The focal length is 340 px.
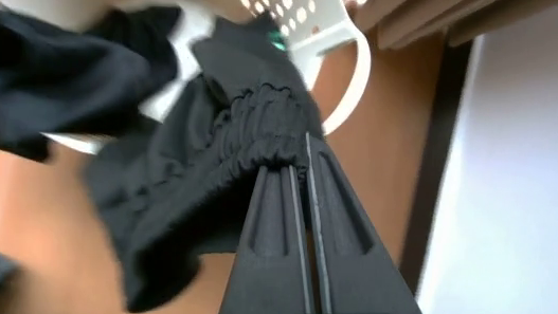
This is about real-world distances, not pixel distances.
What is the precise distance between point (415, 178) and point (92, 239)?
0.687m

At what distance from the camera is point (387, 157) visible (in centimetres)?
77.6

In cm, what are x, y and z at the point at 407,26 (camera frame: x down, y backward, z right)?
(-24.6, -65.5, 24.2)

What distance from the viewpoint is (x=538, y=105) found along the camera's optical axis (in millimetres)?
579

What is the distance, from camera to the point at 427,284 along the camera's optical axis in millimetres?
685

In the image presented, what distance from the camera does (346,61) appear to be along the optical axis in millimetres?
756

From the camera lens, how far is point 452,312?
62.1 cm

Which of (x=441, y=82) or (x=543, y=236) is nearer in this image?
(x=543, y=236)

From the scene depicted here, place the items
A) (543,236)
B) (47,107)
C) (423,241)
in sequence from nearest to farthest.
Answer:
1. (47,107)
2. (543,236)
3. (423,241)

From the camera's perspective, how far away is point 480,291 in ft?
1.935

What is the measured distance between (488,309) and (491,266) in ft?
0.228

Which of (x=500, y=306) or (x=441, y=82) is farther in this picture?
(x=441, y=82)

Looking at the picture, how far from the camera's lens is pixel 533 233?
1.754ft

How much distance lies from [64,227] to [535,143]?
0.831 meters

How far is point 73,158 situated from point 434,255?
726 mm

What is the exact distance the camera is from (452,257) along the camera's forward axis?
65.9 cm

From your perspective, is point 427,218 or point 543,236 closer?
point 543,236

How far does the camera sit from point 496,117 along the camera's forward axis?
65.1 centimetres

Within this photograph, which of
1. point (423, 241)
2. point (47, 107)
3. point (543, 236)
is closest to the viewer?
point (47, 107)

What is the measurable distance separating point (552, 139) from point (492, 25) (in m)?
0.251

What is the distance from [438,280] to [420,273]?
46 millimetres

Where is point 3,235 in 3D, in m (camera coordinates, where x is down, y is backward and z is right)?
(0.139, -0.586, -0.490)

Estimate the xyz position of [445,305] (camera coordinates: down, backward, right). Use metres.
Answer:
(0.279, -0.639, 0.312)
